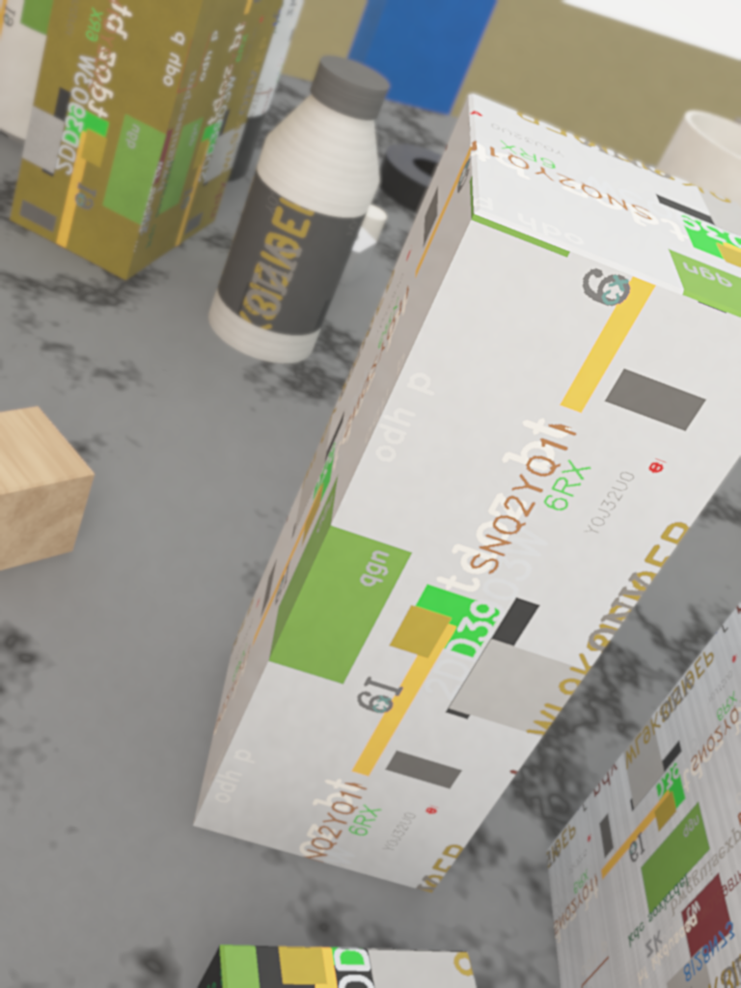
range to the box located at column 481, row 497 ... 23.8 centimetres.
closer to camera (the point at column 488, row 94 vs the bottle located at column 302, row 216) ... The bottle located at column 302, row 216.
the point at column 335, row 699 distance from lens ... 27.6 centimetres.
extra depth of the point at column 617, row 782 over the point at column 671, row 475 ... 8.5 centimetres.
